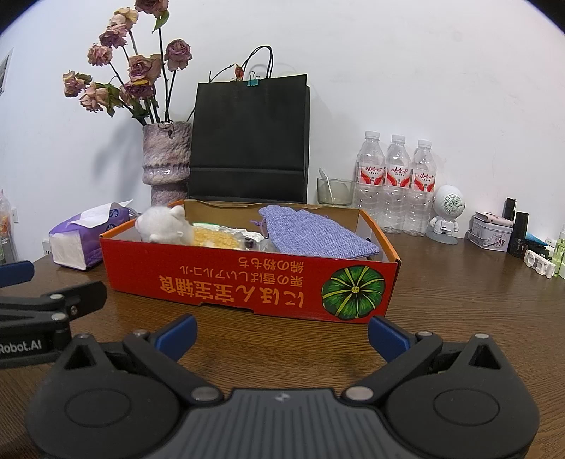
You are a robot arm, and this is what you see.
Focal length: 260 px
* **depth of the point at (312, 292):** 24.3 cm
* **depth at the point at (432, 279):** 35.2 cm
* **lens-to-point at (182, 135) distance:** 54.0 cm
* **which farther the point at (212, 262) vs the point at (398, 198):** the point at (398, 198)
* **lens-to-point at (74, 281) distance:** 29.6 cm
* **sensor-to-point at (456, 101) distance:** 47.1 cm
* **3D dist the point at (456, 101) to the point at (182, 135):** 68.6 cm
